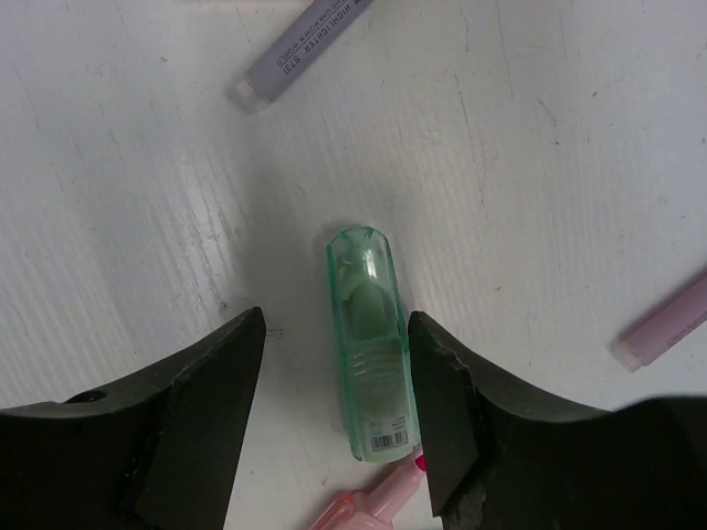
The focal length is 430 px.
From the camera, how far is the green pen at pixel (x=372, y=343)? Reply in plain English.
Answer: 5.5 in, roughly.
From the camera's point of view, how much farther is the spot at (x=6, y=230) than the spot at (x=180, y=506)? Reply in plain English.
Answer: Around 2.3 in deeper.
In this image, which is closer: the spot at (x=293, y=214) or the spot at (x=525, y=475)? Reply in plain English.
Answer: The spot at (x=525, y=475) is nearer.
